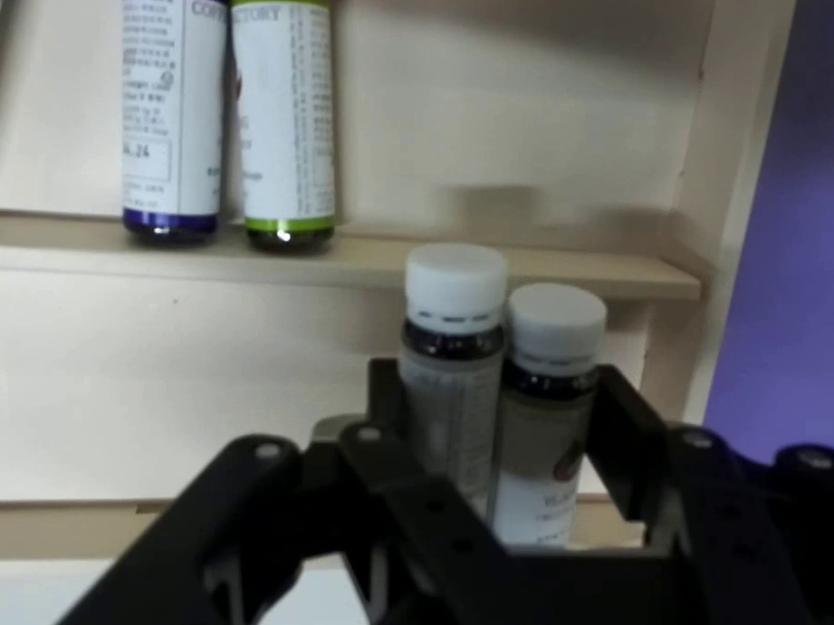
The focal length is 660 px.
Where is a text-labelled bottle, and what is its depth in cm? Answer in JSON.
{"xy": [554, 311], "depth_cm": 14.9}
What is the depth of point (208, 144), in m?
0.16
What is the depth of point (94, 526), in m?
0.20
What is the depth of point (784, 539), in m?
0.12
